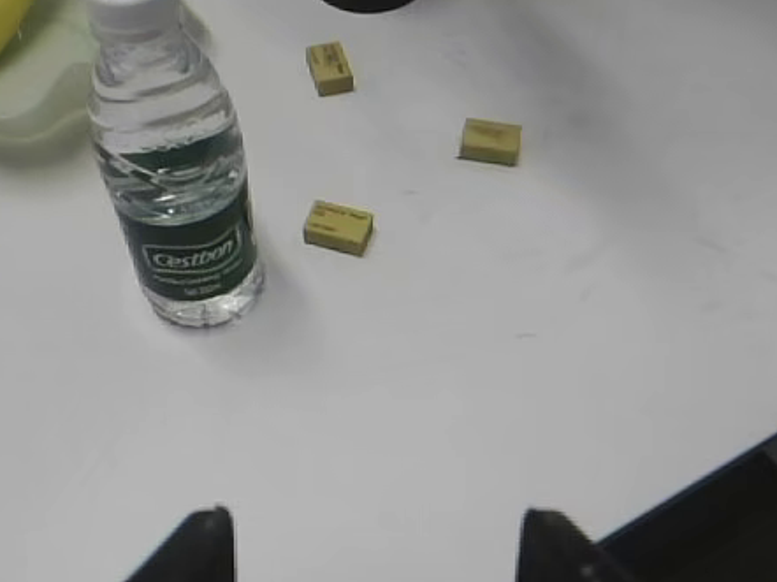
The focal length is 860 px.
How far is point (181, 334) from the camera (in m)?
0.41
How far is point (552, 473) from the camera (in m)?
0.37
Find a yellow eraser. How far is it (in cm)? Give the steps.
Position in the image: (340, 229)
Endpoints: (308, 220), (369, 235)
Size in the image = sqrt((369 - 308)**2 + (235 - 220)**2) = 63 px
Physical size ~ 3.3 cm
Depth = focal length * physical size / size in the image = 860 * 3.3 / 63 = 45.0 cm
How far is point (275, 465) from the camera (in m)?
0.38
